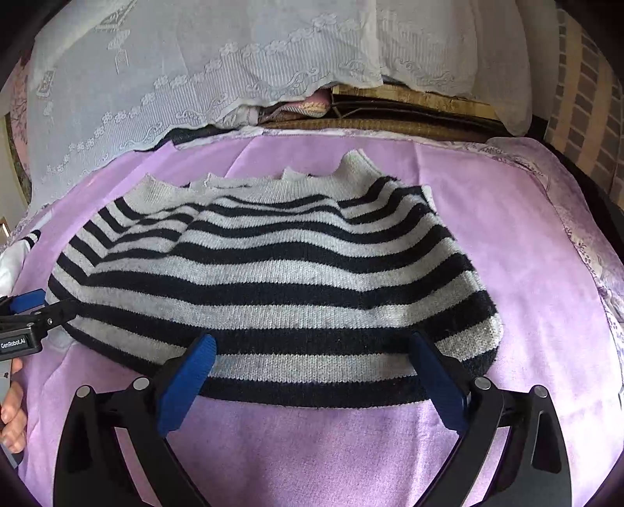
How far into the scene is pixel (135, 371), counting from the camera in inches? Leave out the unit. 4.2
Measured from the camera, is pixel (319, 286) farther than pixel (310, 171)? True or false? False.
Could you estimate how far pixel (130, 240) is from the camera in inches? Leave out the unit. 7.0
